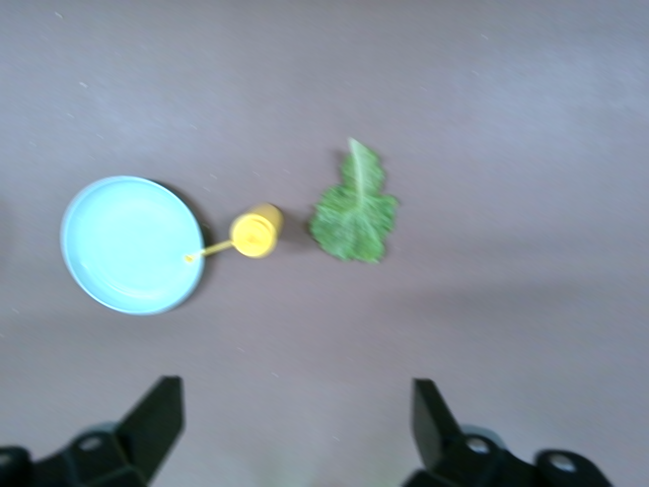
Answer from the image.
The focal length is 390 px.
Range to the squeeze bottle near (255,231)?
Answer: approximately 419 mm
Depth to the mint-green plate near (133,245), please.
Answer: approximately 571 mm
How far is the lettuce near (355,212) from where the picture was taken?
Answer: approximately 545 mm
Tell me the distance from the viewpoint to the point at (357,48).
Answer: approximately 521 mm
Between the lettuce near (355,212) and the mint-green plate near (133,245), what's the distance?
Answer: approximately 326 mm
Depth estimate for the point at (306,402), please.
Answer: approximately 629 mm
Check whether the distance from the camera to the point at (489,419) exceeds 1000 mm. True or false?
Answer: false
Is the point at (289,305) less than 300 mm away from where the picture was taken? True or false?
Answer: false
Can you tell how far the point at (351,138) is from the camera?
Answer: approximately 545 mm
